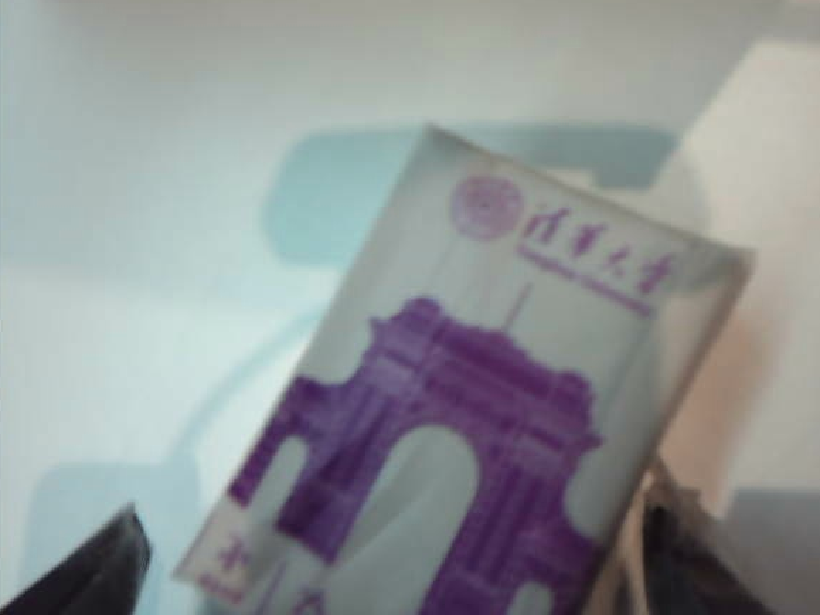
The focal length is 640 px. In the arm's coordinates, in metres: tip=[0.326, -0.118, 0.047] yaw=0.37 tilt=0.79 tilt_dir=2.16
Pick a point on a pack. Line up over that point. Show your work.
Pack: pixel (480, 431)
Going straight down, the gripper lands at: (393, 534)
Gap right in the image: about 0.014 m
Gap up in the image: about 0.015 m
Image right, in the arm's axes = (cos(yaw), sin(yaw)) = (cos(0.37), sin(0.37)) = (0.932, 0.362)
Image up, in the arm's axes = (-sin(yaw), cos(yaw)) = (-0.362, 0.932)
Move = gap right * image right + gap up * image up = 0.014 * (0.932, 0.362) + 0.015 * (-0.362, 0.932) = (0.008, 0.019) m
New position = tip + move = (0.326, -0.118) + (0.008, 0.019) = (0.334, -0.099) m
Distance to move = sqrt(0.008^2 + 0.019^2) = 0.021 m
Already lined up (within 0.02 m)? 0.021 >= 0.02, so no
